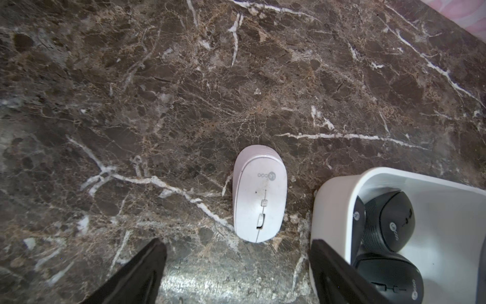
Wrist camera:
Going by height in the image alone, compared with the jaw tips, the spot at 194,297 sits lower.
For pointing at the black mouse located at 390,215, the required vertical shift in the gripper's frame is down.
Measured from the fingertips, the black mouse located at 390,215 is 21.6 centimetres away.
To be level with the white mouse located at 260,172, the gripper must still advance 8.3 centimetres.
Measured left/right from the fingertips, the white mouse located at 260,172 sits 2.3 centimetres right.
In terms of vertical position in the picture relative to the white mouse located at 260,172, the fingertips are further down.
